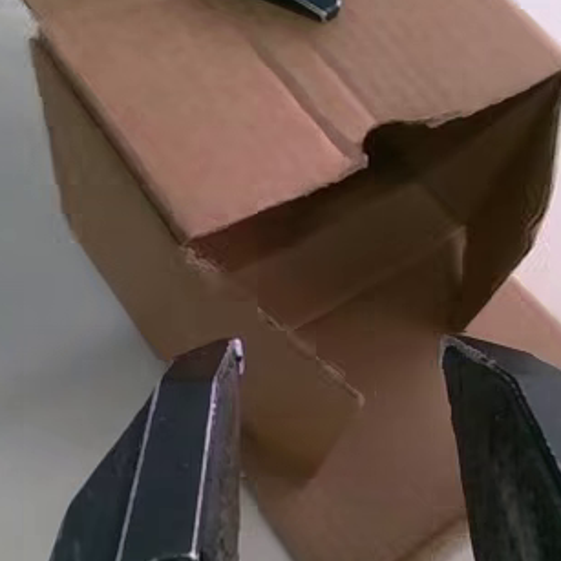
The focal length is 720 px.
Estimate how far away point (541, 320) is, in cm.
20.2
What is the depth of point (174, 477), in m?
0.07
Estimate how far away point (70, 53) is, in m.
0.14
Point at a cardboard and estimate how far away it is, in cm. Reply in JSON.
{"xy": [276, 174], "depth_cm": 13.4}
